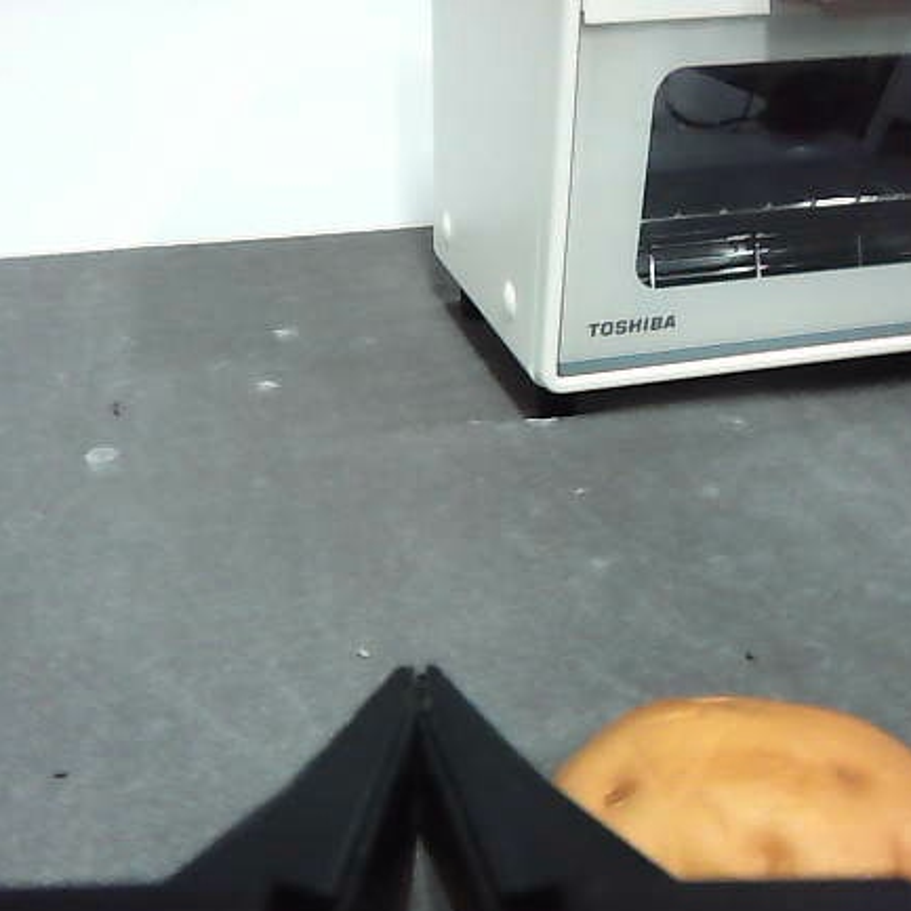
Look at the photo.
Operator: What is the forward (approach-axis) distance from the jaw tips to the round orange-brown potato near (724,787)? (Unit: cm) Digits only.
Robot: 5.9
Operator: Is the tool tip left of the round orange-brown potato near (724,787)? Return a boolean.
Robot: true
